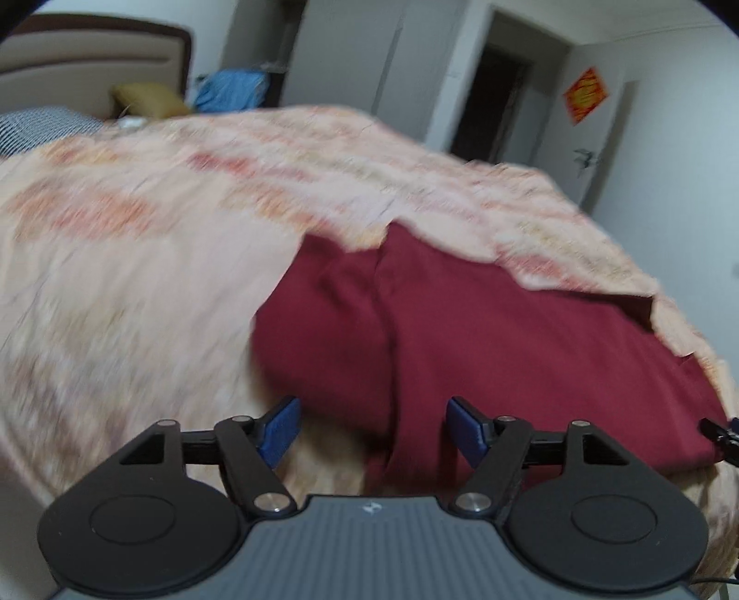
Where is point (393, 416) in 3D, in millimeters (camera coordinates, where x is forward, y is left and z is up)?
(167, -8, -48)

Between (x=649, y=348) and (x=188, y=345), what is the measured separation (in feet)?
1.52

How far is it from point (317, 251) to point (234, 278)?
67 millimetres

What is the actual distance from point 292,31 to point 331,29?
31.63 inches

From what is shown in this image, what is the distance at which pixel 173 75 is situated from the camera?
1299 millimetres

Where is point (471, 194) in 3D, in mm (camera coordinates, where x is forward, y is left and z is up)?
(799, -237, 315)

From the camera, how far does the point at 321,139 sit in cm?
95.1

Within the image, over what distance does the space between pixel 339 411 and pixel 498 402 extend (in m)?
0.09

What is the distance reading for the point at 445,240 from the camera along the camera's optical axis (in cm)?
46.2

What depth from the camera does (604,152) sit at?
212.3cm

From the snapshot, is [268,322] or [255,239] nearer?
[268,322]

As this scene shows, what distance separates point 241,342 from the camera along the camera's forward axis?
7.67 inches

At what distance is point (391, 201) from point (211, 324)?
422mm

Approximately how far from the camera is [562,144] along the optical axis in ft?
7.12

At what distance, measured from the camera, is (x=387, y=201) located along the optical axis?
54.0cm

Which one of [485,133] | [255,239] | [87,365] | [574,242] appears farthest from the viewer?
[485,133]

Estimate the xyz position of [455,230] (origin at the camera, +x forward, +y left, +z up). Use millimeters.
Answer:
(516, -122, 141)

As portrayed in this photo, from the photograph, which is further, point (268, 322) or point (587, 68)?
point (587, 68)

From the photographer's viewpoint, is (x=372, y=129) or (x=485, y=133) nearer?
(x=372, y=129)

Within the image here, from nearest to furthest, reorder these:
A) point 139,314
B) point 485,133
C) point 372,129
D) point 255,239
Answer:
point 139,314, point 255,239, point 372,129, point 485,133

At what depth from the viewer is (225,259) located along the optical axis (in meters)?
0.25

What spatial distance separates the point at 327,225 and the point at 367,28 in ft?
9.13

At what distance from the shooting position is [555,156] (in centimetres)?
226.6
